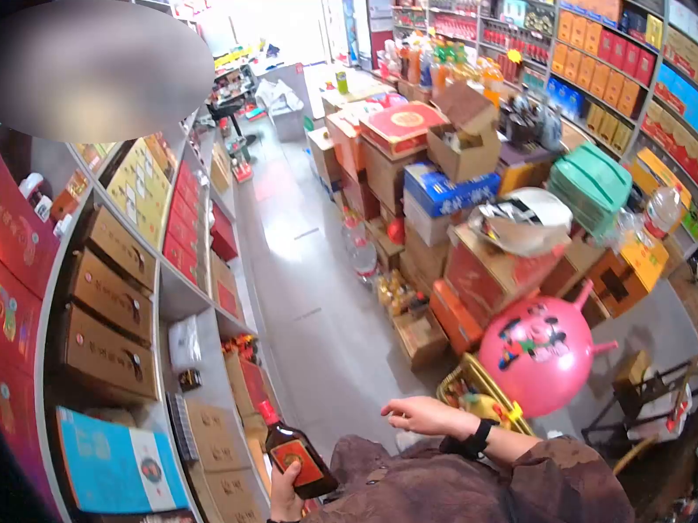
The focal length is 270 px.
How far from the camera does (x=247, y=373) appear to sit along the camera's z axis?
110.0cm

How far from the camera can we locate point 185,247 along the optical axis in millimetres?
1009

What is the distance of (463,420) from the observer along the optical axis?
0.338m

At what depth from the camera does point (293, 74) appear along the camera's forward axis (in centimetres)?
244.1

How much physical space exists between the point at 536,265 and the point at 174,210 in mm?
1409

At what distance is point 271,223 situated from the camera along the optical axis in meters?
2.285

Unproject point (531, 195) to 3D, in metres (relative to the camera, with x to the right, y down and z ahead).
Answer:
(0.561, -0.207, 0.680)

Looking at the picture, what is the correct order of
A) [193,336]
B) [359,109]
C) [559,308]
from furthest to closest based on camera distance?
1. [359,109]
2. [193,336]
3. [559,308]

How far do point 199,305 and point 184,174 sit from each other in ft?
2.539

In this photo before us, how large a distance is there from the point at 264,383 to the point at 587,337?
1.362 m

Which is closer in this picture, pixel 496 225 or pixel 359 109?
pixel 496 225

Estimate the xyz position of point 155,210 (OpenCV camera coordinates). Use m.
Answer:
(-0.736, -0.190, 0.815)

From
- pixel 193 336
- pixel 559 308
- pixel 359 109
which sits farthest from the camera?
pixel 359 109

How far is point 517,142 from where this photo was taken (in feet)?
2.781

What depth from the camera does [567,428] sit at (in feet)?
3.253

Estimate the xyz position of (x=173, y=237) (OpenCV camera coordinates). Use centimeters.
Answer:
(-72.7, -9.7, 93.7)

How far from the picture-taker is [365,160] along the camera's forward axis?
116.6cm

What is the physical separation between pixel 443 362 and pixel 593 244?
931 millimetres

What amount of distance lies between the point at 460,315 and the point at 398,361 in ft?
1.933

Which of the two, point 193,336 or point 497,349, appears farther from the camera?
point 193,336

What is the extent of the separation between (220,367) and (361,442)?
0.573 meters

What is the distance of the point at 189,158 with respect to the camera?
4.657ft
